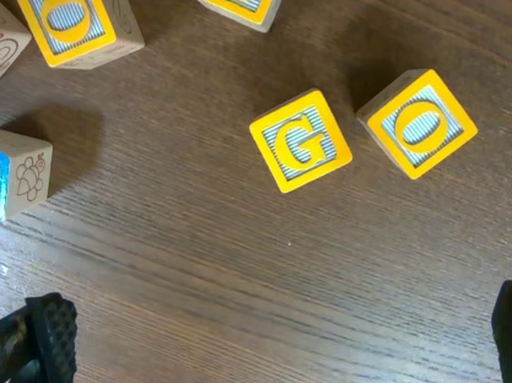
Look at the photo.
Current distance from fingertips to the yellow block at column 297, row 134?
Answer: 7.4 cm
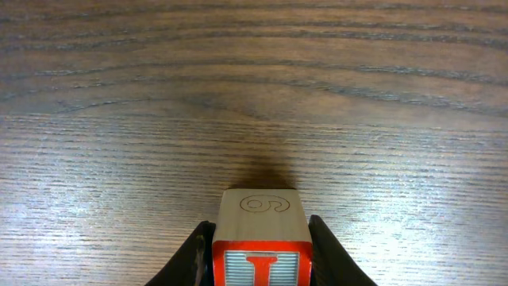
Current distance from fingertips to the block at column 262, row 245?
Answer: 2.5 cm
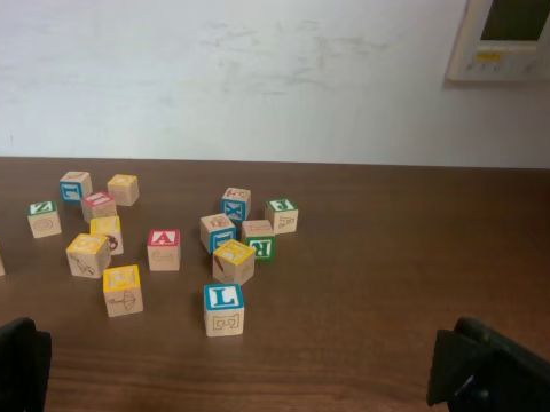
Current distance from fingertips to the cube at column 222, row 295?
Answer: 21.3 cm
